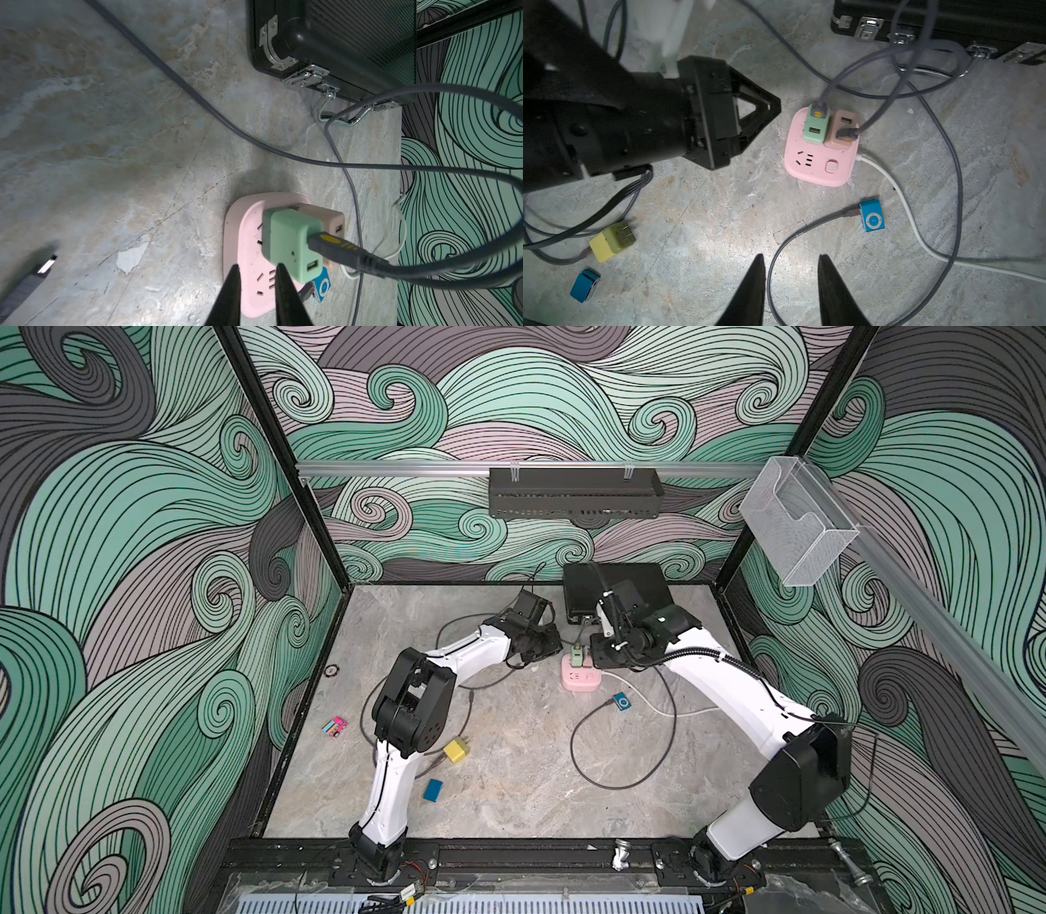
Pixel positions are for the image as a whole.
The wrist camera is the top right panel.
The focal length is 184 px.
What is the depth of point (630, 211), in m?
0.31
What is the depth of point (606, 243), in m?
0.28
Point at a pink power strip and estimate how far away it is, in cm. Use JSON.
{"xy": [817, 169], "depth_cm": 25.9}
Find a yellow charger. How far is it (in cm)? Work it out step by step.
Location: (610, 245)
Opposite edges: (604, 228), (619, 252)
Size in pixels = sqrt((619 - 604)^2 + (252 - 228)^2) = 28 px
Physical size ≈ 4.1 cm
Depth = focal length * physical size / size in pixels = 184 * 4.1 / 28 = 26.9 cm
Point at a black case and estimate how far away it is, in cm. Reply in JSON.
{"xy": [947, 20], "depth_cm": 21.9}
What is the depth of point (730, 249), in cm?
29.8
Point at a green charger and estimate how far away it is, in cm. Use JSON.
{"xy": [816, 127], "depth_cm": 21.4}
